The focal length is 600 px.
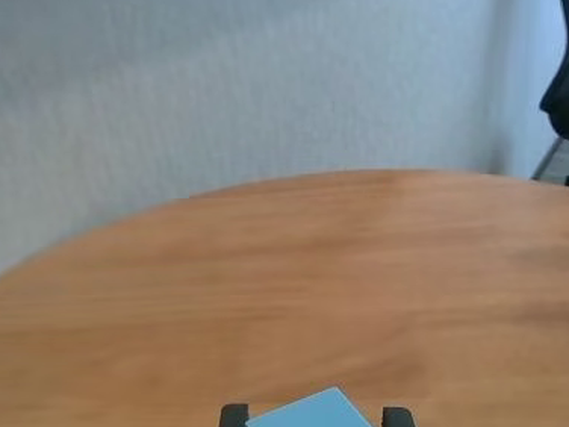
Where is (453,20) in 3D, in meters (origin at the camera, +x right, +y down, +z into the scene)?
(0.343, -0.389, 1.254)

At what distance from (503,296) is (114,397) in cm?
24.0

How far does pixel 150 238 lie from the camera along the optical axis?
1.627 feet

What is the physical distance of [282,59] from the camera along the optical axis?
76.4 centimetres

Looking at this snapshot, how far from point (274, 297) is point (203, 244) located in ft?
0.34

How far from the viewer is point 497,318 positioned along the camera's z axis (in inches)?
13.58

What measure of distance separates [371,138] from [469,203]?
0.55 metres

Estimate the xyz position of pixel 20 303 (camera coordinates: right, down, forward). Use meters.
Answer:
(-0.194, 0.066, 0.429)

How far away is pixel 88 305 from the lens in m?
0.41

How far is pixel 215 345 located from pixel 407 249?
0.524 ft

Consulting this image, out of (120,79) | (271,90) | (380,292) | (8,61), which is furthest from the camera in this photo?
(271,90)

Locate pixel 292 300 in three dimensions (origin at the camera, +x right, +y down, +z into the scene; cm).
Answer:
(0.6, 5.8, 38.8)

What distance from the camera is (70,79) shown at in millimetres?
509

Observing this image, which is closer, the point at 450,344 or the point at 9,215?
the point at 450,344

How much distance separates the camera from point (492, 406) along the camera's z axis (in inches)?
11.14

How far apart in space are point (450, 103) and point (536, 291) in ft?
3.31

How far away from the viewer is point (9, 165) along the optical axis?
18.54 inches

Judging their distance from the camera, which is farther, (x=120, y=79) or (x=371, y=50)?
(x=371, y=50)

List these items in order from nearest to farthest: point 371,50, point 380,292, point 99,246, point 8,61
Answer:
point 380,292 → point 8,61 → point 99,246 → point 371,50

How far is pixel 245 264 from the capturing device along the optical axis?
0.44m

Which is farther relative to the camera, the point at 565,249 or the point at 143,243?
the point at 143,243

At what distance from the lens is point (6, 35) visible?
458mm

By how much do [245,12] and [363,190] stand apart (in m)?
0.29
